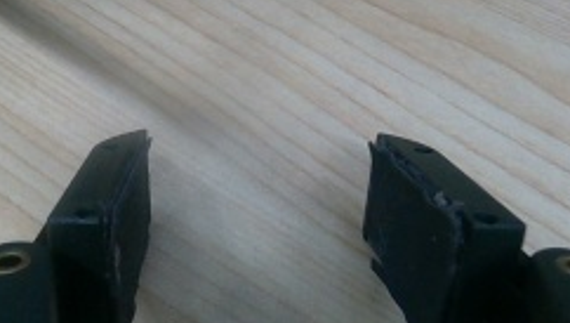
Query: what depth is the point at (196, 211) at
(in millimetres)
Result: Looks like 111 millimetres.
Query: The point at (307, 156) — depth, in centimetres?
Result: The depth is 12.1 centimetres.
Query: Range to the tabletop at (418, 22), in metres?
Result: Somewhere near 0.147 metres.
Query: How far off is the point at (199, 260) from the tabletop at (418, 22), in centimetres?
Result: Straight line: 9.0 centimetres.
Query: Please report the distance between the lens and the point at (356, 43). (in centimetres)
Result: Around 14.0 centimetres.
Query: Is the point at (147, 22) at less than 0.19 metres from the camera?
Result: Yes.
